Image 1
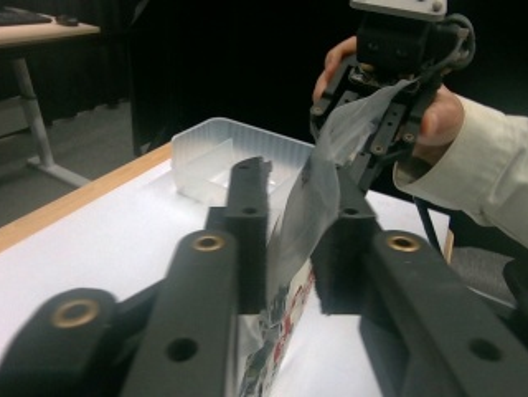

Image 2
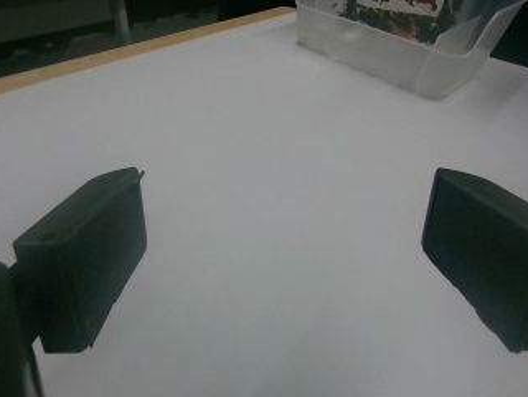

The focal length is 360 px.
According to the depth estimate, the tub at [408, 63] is 0.39 m from the camera.
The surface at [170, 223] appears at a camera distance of 0.23 m.
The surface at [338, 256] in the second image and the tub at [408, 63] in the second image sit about 0.28 m from each other.
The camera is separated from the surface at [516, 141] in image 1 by 0.32 m.
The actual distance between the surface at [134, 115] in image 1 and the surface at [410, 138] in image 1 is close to 1.46 m.
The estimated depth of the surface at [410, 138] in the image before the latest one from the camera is 0.24 m.
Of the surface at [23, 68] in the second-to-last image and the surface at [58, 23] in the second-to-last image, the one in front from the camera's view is the surface at [58, 23] in the second-to-last image.
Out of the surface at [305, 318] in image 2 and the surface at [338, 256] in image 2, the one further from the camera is the surface at [338, 256] in image 2.
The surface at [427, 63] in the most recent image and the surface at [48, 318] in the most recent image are 0.41 m apart.
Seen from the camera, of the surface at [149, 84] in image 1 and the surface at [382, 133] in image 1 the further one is the surface at [149, 84] in image 1.
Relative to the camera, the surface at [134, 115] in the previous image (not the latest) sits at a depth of 1.51 m.
